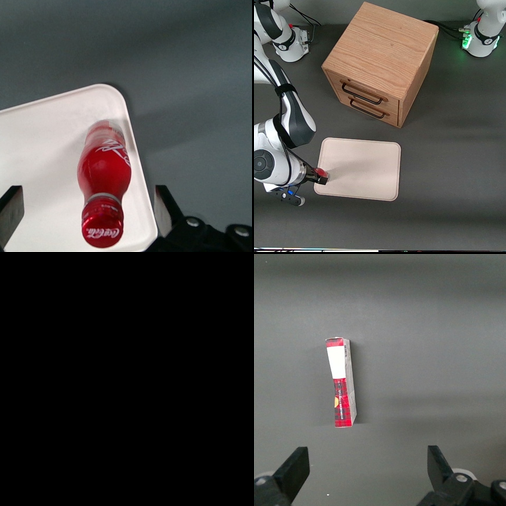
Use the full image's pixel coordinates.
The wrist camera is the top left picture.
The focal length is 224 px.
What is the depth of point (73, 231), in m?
0.343
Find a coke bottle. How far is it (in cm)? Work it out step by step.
Pixel: (104, 174)
Opposite edges: (79, 184), (129, 184)
Size in the image = 129 - 79 = 50 px
Real size ≈ 4.5 cm
Depth = focal length * real size / size in the image = 224 * 4.5 / 50 = 20.2 cm
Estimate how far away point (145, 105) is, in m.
0.306
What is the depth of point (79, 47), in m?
0.290
